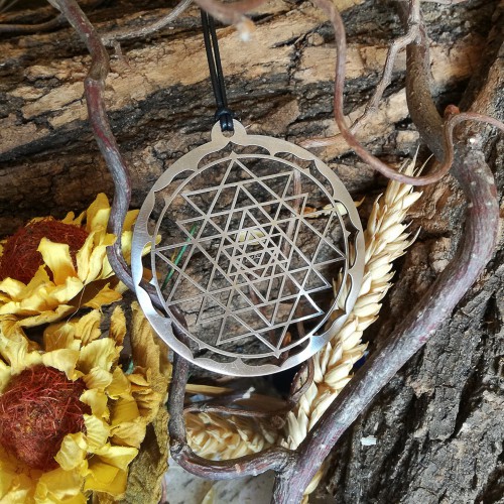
Grasp planning: width of the circular metal frame?
Answer:
~1.7 inches
Grasp planning: width of the metal pendant at pixel 249,254?
Answer:
~1.8 inches
camera to the metal pendant at pixel 249,254 distance pls
Answer:
~7.6 inches
Depth to the black cord, please.
Answer:
~7.7 inches
How far is the wheat stalk at pixel 361,313 from me, looking through this camera?
Answer:
~7.9 inches
